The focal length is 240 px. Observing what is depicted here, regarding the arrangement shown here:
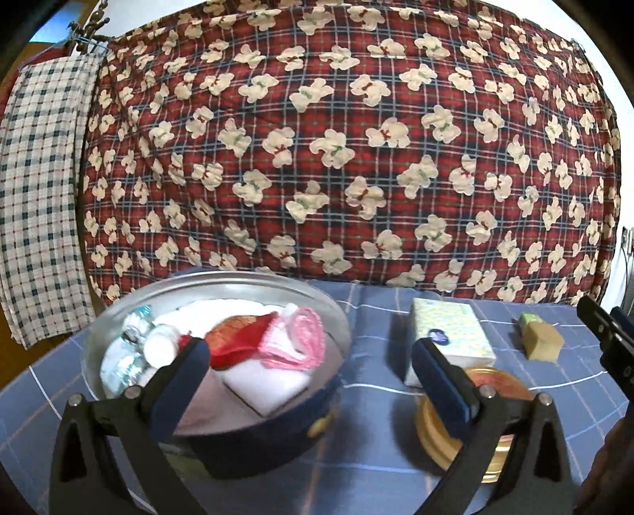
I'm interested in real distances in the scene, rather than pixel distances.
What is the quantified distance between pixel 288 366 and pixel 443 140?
427mm

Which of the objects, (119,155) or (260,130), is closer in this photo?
(260,130)

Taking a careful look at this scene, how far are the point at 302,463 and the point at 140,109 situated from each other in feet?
2.446

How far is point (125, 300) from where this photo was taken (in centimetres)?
22.7

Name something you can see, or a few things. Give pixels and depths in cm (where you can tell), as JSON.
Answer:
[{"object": "patterned tissue box", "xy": [449, 337], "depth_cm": 21.5}, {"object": "tan sponge block", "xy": [541, 342]}, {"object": "blue checked tablecloth", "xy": [368, 467], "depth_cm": 13.4}, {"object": "round metal tin", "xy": [222, 447], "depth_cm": 9.9}, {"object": "round golden lid", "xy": [436, 430], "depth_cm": 12.2}]

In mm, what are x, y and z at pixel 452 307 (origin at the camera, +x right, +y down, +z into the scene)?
(187, 48, 278)

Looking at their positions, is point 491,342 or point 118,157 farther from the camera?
point 118,157

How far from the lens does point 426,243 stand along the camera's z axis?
416 mm

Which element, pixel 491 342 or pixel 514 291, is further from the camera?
pixel 514 291

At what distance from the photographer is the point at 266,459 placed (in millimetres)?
119

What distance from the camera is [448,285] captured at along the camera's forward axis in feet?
1.467

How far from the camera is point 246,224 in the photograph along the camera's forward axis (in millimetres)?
463

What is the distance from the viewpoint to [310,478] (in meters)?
0.126

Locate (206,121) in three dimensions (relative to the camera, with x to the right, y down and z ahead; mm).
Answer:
(-214, -308, 397)

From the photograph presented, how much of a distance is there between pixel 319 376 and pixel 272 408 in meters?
0.048

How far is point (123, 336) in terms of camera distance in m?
0.177

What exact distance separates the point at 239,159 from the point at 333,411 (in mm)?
434

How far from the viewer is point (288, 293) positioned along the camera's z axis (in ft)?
1.045
